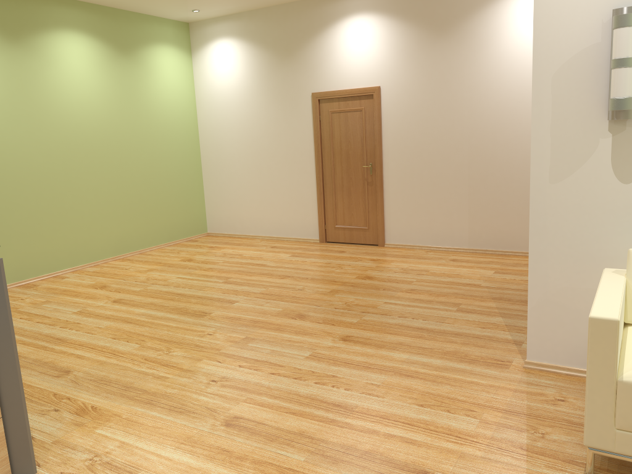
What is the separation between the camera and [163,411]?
126 inches

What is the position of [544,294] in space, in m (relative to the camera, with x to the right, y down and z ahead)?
(1.42, 0.35, 3.39)

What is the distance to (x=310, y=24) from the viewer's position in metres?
7.42

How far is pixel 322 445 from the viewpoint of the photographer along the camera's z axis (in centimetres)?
277

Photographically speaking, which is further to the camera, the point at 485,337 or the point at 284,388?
the point at 485,337

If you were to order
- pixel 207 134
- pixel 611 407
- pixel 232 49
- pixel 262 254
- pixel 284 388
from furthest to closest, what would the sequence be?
pixel 207 134 > pixel 232 49 > pixel 262 254 > pixel 284 388 > pixel 611 407

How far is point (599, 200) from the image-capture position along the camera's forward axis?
124 inches

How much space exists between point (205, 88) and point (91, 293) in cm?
402

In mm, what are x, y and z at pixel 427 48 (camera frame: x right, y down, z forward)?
(1357, -2296, 6666)

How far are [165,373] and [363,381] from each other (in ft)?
4.46

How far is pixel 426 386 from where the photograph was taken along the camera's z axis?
3344mm

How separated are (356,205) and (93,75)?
3.84m

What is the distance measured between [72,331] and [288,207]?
4042mm

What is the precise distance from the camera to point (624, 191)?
10.1 ft

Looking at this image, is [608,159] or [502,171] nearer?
[608,159]

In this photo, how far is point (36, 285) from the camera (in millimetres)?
6348

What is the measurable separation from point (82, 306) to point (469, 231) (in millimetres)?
4511

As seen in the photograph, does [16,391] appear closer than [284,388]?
Yes

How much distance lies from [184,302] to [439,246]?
11.1 ft

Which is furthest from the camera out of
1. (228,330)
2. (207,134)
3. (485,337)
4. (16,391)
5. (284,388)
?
(207,134)

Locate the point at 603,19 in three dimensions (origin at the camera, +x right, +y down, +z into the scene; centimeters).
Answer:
(156, -118, 297)

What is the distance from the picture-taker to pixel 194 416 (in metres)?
3.13

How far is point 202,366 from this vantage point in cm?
381
